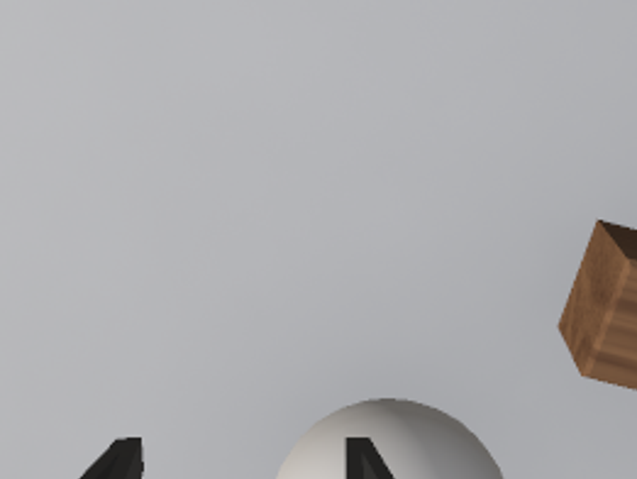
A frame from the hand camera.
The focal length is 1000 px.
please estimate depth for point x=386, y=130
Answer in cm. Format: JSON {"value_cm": 22.1}
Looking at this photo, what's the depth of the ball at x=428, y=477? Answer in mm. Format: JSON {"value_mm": 201}
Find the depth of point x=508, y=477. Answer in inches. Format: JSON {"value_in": 9.8}
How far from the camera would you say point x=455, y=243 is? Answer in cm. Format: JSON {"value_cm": 22.9}
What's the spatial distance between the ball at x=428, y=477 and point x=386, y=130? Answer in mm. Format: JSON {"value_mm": 74}
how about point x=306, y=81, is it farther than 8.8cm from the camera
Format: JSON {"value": true}
